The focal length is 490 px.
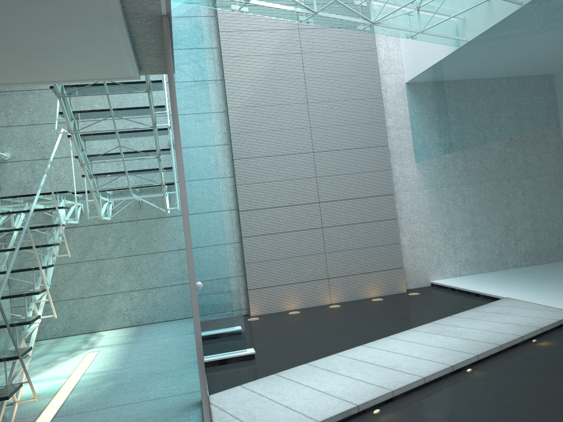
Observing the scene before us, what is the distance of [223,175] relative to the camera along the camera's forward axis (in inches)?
159

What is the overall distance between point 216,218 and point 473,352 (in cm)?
215

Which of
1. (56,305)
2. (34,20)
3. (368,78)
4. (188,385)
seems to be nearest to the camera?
(34,20)

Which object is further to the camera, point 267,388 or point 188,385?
point 188,385

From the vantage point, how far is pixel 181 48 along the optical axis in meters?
4.05

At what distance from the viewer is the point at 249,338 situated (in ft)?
15.3

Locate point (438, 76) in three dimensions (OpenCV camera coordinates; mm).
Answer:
(1838, -1383, 5706)

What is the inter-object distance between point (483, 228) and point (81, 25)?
19.2ft

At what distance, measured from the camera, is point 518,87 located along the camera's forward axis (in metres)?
4.41

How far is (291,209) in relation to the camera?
232 inches

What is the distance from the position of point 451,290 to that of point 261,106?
3.20 m

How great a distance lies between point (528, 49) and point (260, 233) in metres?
3.34

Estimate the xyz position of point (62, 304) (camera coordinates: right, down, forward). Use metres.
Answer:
(-2.46, 1.24, 5.48)

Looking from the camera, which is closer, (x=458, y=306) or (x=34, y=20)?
(x=34, y=20)

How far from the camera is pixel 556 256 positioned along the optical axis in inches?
267

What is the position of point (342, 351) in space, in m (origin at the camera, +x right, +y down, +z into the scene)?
(0.46, 1.19, 3.66)

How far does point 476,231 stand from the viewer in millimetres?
6570

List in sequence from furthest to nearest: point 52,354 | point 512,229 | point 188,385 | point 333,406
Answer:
point 512,229 > point 52,354 > point 188,385 > point 333,406

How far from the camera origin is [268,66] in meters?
5.96

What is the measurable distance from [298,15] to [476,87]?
2147 mm

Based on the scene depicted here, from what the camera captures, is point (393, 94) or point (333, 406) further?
point (393, 94)

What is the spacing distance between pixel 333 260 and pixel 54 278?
3229mm

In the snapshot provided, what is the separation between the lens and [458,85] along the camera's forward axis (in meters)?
5.34
